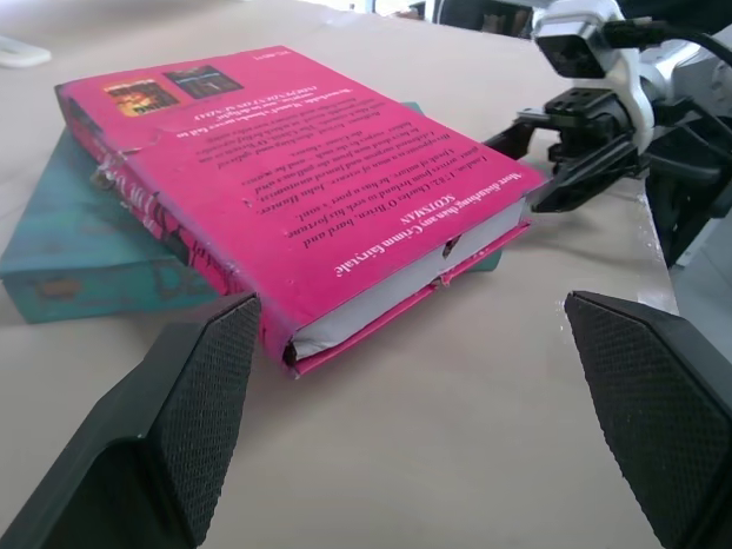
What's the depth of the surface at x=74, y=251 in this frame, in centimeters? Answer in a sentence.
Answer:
Along the camera's viewing axis, the surface at x=74, y=251 is 19.5 cm out.
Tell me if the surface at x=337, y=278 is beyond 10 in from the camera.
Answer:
Nope.
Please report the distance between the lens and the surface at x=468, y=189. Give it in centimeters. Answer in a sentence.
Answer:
The distance between the lens and the surface at x=468, y=189 is 21.6 cm.
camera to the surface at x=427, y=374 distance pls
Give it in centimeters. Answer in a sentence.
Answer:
The estimated depth of the surface at x=427, y=374 from the camera is 18.4 cm.
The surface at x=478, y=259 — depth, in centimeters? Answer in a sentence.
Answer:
The surface at x=478, y=259 lies at roughly 21.7 cm from the camera.
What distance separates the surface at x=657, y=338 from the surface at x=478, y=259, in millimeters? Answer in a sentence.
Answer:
distance from the surface at x=657, y=338 to the surface at x=478, y=259 is roughly 147 mm
